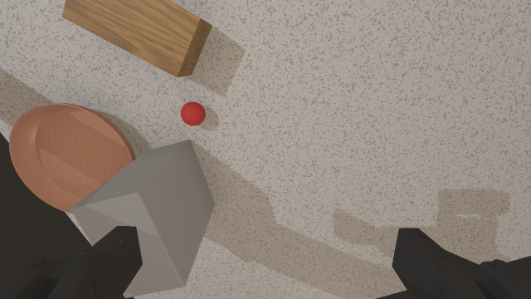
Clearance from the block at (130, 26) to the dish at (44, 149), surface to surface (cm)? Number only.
7.9
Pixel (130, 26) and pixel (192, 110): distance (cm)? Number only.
8.6
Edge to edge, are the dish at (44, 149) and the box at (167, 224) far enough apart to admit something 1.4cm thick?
no
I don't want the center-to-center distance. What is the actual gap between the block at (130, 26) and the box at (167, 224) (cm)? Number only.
7.2
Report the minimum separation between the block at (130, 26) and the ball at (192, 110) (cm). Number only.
2.7
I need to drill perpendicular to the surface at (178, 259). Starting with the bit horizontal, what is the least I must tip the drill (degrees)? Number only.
0
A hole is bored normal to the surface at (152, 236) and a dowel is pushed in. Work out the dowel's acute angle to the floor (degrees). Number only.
89
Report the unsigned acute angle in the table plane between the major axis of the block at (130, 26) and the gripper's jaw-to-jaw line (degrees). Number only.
28
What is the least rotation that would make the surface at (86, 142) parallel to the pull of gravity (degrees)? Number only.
90
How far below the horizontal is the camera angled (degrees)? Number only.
70
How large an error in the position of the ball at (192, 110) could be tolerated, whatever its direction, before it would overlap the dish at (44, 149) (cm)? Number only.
6.7
